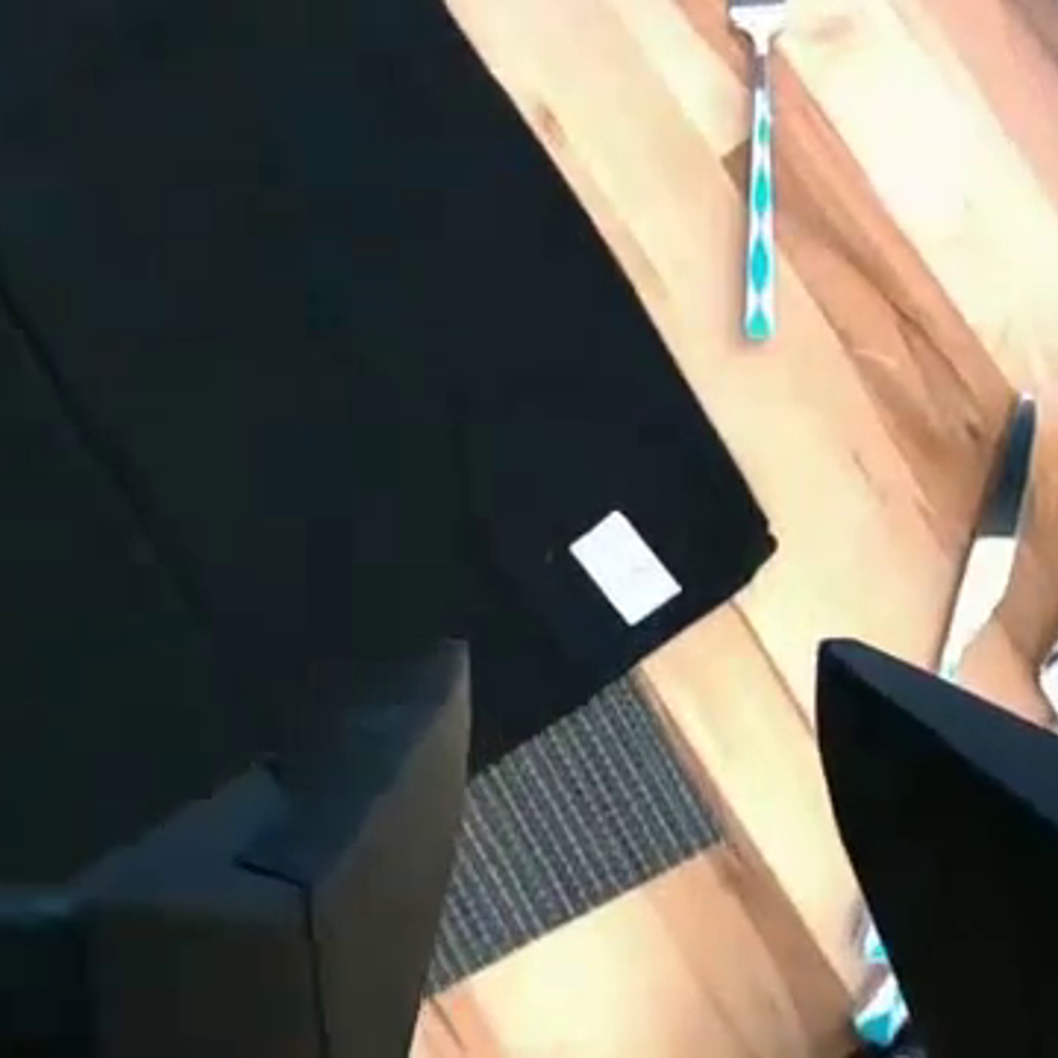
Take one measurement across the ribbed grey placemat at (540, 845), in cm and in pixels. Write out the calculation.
Real span ≈ 6.9 cm
Endpoints: (495, 764), (578, 913)
Span in the image = √((578 − 495)² + (913 − 764)²) = 171 px
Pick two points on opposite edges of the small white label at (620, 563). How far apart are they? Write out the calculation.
Real span ≈ 4.2 cm
Endpoints: (594, 529), (657, 610)
Span in the image = √((657 − 594)² + (610 − 529)²) = 103 px
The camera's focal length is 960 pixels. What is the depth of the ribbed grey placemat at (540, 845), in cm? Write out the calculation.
Depth = focal length × real span ÷ span in the image = 960 × 6.9 ÷ 171 = 38.7 cm
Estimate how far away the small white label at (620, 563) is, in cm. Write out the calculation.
Depth = focal length × real span ÷ span in the image = 960 × 4.2 ÷ 103 = 39.1 cm
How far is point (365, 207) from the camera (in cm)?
40.2
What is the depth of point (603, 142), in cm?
39.7
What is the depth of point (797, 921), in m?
0.384
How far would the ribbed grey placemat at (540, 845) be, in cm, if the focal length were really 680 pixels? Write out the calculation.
Depth = focal length × real span ÷ span in the image = 680 × 6.9 ÷ 171 = 27.4 cm
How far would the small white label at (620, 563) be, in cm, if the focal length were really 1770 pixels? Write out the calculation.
Depth = focal length × real span ÷ span in the image = 1770 × 4.2 ÷ 103 = 72.2 cm
